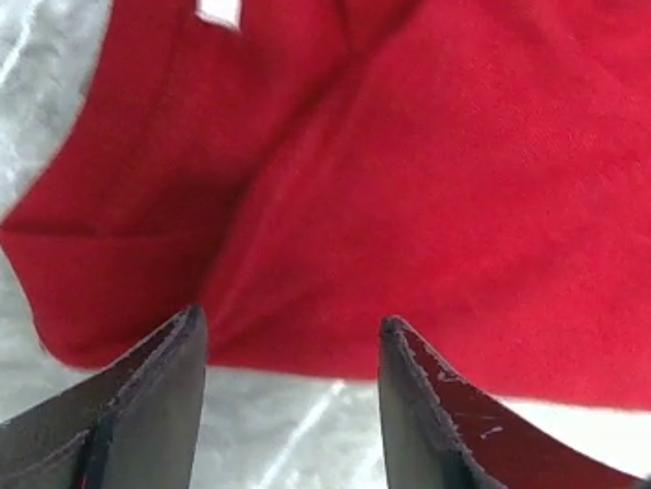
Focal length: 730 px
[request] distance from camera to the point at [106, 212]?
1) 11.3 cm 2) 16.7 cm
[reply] 2
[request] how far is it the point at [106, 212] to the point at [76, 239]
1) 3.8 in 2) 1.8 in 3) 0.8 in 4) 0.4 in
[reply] 4
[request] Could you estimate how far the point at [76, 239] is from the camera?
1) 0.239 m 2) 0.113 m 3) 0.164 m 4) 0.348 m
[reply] 3
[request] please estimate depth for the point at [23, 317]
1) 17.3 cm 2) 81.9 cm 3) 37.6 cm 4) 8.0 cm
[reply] 1
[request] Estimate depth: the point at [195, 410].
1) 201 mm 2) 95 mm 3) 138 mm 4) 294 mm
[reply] 3
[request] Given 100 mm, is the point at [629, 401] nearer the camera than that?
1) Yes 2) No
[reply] 2
